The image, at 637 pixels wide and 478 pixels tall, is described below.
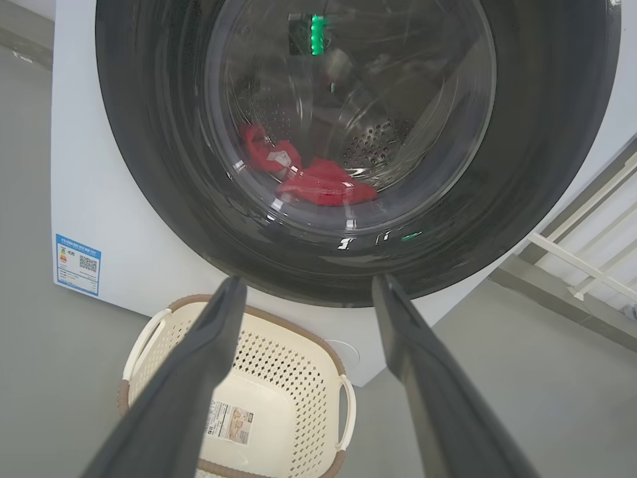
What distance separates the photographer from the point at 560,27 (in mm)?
281

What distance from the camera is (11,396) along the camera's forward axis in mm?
366

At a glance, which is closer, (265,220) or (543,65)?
(543,65)

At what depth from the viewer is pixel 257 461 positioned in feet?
1.550

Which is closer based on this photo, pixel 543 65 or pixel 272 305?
pixel 543 65

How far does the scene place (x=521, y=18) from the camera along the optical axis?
296 mm

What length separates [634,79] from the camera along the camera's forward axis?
30.9cm

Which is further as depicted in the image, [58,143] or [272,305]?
[272,305]

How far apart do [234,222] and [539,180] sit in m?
0.346

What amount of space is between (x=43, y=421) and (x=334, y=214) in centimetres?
45.4

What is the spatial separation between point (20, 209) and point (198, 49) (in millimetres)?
478

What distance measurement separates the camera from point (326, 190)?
445 millimetres

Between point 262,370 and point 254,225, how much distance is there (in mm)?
288

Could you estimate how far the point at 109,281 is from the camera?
478mm

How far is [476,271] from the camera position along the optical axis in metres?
0.399

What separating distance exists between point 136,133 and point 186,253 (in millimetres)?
170

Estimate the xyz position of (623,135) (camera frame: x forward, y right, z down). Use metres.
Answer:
(0.334, 0.312, -0.106)

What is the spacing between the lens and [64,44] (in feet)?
1.024

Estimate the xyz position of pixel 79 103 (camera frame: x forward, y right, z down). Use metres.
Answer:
(0.340, -0.257, -0.147)

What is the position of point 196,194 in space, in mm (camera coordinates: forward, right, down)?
(391, -148, -53)

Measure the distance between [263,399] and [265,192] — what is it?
360 millimetres
